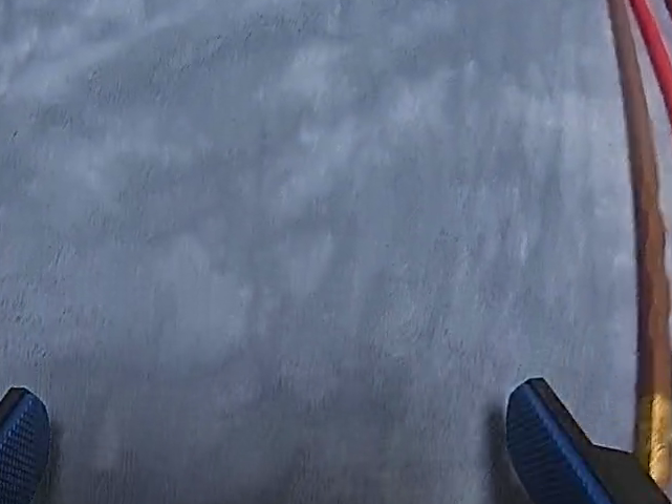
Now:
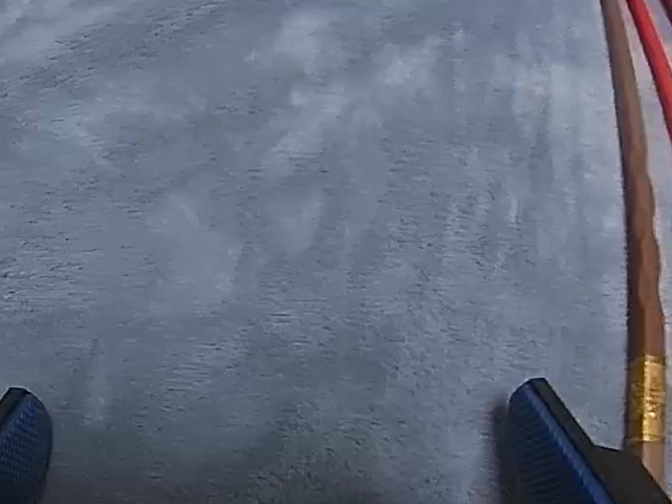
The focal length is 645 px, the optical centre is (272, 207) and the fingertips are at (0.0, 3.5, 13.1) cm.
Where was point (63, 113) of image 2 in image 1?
[72, 154]
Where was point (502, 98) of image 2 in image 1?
[512, 132]
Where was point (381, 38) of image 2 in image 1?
[389, 72]
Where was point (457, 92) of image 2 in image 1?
[467, 128]
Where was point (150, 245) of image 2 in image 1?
[159, 289]
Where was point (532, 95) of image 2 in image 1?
[542, 128]
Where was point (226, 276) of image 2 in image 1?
[236, 321]
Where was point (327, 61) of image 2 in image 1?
[335, 98]
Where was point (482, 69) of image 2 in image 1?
[492, 103]
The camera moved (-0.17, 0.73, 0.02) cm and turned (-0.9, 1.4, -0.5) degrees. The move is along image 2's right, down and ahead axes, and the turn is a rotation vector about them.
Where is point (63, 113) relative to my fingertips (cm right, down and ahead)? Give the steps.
Match in image 1: (72, 154)
Lens distortion: small
With the camera's turn undone = (72, 154) rotated by (0.9, -1.4, 0.5) degrees = (55, 141)
Disparity in y = 141 - 113 = 28 px
Pixels from centre = 141 - 207 = -66 px
Depth = (focal length * move down - pixels from centre * move ahead) / disparity = (645 * 0.73 - (-66) * 0.02) / 28 = (470.85 - (-1.32)) / 28 = 472.17 / 28 = 16.9 cm
Right of the camera ≈ -5.7 cm
Down from the camera ≈ -2.6 cm
Offset = (right, down, depth) - fingertips = (-5.7, -2.6, 16.9) - (0.0, 3.5, 13.1) = (-5.7, -6.1, 3.8) cm
Between the fingers? no
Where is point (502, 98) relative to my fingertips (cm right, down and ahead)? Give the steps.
Match in image 1: (512, 132)
Lens distortion: too large to triangulate
Depth by eye ≈ 16.4 cm
Right of the camera ≈ 6.2 cm
Down from the camera ≈ -2.9 cm
Offset = (right, down, depth) - fingertips = (6.2, -2.9, 16.4) - (0.0, 3.5, 13.1) = (6.2, -6.4, 3.3) cm
Between the fingers? no
